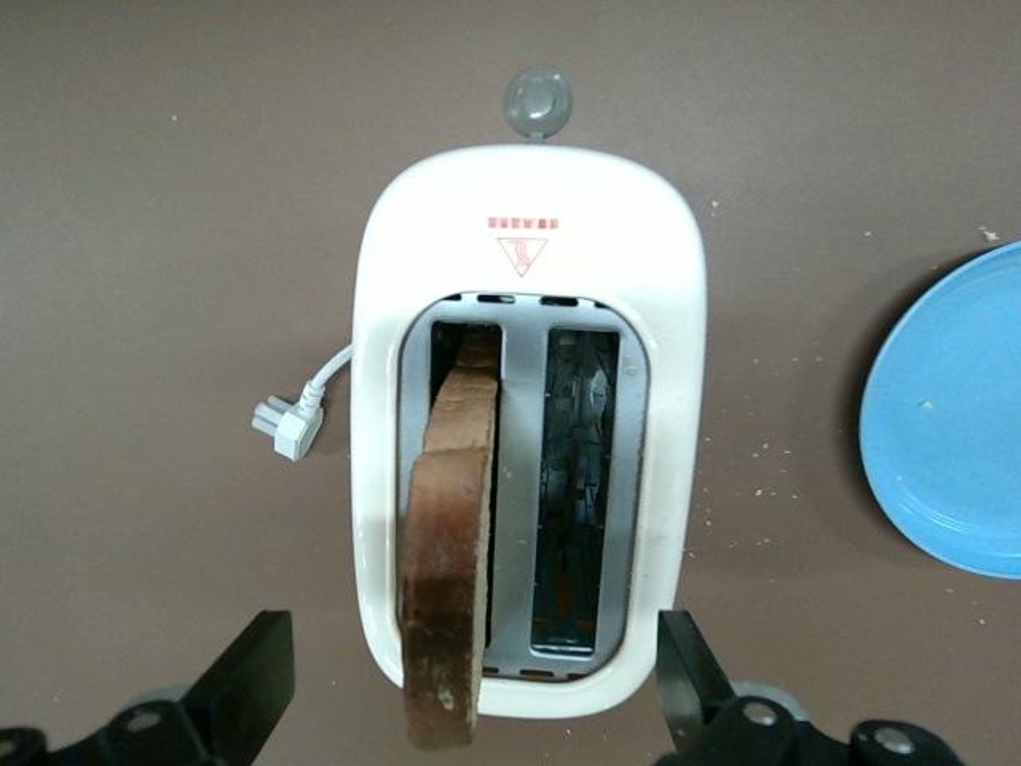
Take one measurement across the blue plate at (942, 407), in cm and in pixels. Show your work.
True size ~ 16.3 cm
Opposite edges: (940, 281), (940, 559)
Size in pixels = 559 - 281 = 278 px
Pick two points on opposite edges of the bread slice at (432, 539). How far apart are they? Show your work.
True size ~ 2.2 cm
Opposite edges: (403, 538), (486, 542)
Size in pixels = sqrt((486 - 403)**2 + (542 - 538)**2) = 83 px
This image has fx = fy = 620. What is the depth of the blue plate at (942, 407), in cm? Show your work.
Distance from the camera = focal length * true size / size in pixels = 620 * 16.3 / 278 = 36.4 cm
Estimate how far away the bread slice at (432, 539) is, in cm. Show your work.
Distance from the camera = focal length * true size / size in pixels = 620 * 2.2 / 83 = 16.4 cm
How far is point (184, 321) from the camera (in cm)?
38.7
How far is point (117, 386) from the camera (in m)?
0.400
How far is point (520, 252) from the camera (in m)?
0.208
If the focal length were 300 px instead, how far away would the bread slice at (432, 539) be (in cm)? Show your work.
Distance from the camera = focal length * true size / size in pixels = 300 * 2.2 / 83 = 8.0 cm
